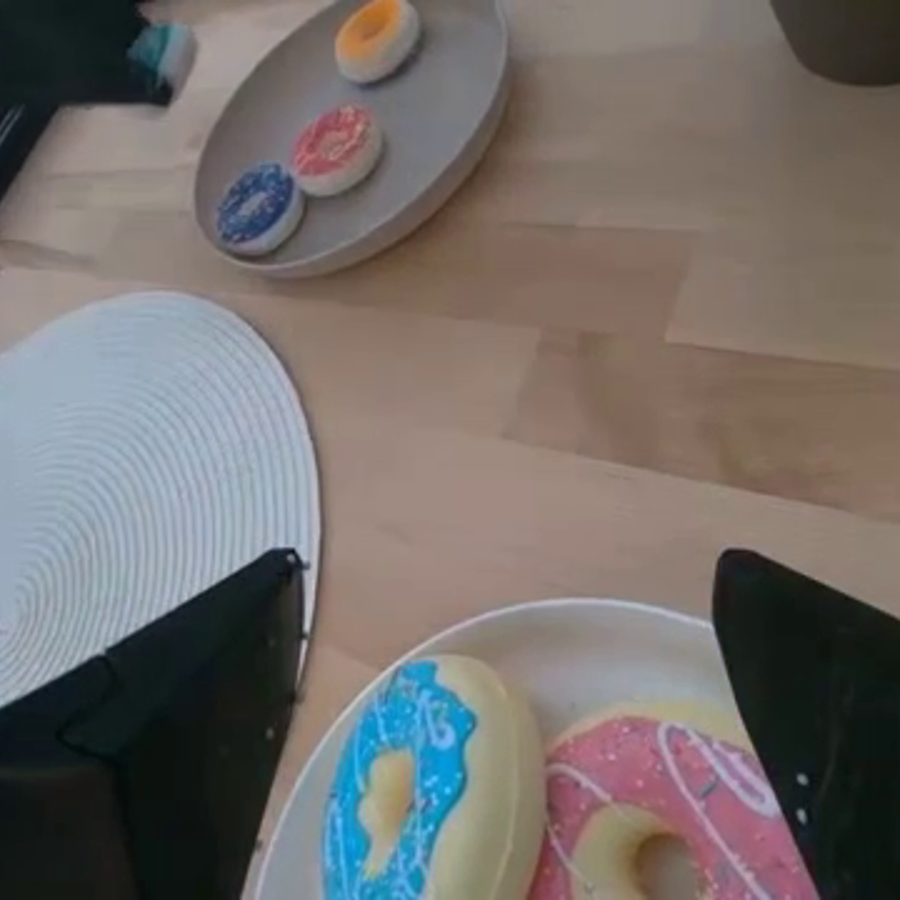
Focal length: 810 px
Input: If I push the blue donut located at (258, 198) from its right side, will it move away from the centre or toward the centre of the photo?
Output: away from the centre
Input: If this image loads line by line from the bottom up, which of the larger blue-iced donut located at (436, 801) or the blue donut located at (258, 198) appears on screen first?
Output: the larger blue-iced donut
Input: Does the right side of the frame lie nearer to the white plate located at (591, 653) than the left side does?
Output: yes
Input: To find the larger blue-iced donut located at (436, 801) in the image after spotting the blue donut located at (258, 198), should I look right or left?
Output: right
